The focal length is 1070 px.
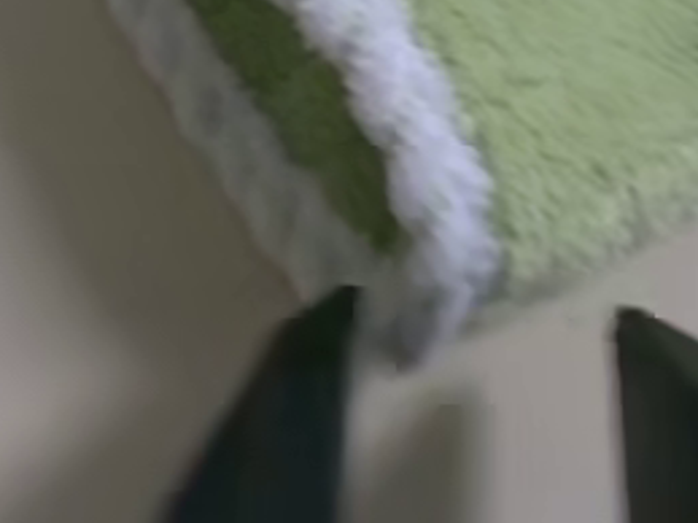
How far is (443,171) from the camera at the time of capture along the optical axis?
102 mm

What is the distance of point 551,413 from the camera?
14.4cm

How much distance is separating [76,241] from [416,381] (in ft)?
0.15

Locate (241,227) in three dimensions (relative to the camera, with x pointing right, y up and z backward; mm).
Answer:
(-14, 4, -141)

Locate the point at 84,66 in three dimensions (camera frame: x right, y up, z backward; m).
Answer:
(-0.034, 0.025, -0.141)

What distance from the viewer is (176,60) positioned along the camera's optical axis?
13.8 cm

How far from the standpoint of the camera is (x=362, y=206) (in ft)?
0.41

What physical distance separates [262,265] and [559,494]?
1.98 inches

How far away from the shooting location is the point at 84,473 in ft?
0.43

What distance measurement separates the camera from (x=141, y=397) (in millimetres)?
134

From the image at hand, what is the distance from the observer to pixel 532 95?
4.58 inches

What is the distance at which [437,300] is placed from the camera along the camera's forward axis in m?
0.11

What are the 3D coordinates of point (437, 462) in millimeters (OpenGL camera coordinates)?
(12, -27, -140)

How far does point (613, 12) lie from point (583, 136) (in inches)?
0.79

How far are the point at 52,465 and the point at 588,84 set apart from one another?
0.255 feet

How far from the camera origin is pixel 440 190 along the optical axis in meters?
0.10
